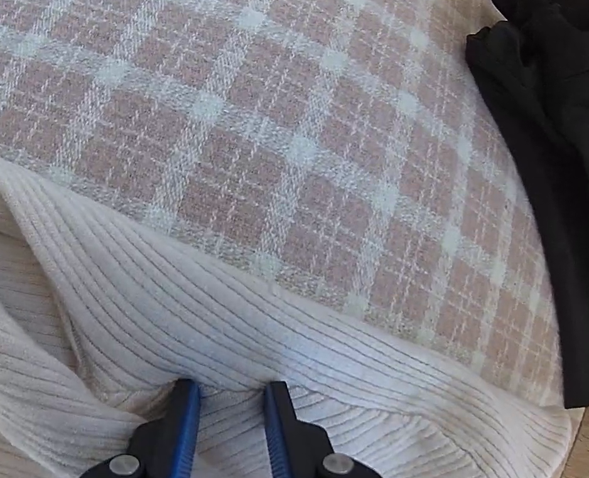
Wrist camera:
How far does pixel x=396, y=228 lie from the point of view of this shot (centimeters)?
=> 16.1 centimeters
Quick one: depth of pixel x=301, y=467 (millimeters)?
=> 75 millimeters
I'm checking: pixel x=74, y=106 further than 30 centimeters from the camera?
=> No
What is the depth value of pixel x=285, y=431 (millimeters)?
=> 87 millimeters
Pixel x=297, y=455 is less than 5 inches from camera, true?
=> Yes
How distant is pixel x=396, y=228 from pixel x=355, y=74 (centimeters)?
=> 7.1 centimeters
